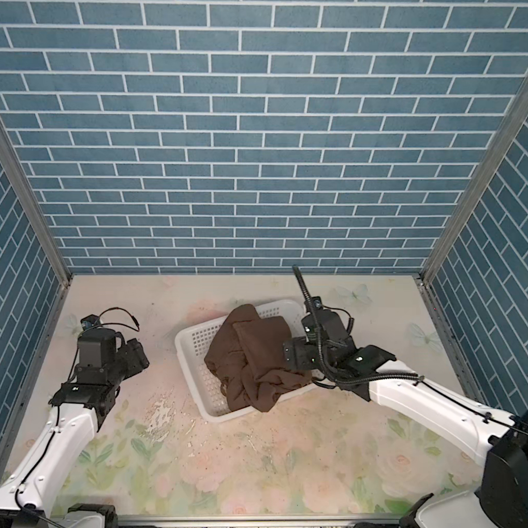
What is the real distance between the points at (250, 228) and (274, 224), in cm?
6.9
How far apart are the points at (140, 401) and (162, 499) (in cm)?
24.3
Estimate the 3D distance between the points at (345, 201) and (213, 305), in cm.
47.8
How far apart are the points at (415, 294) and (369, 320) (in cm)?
21.3
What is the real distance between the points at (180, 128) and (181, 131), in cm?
0.7
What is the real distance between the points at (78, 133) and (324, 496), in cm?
100.6
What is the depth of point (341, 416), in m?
0.933
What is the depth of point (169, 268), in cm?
126.4
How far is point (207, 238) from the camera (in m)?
1.162
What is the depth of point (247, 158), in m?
0.964
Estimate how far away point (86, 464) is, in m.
0.859
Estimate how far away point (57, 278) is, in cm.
124.3
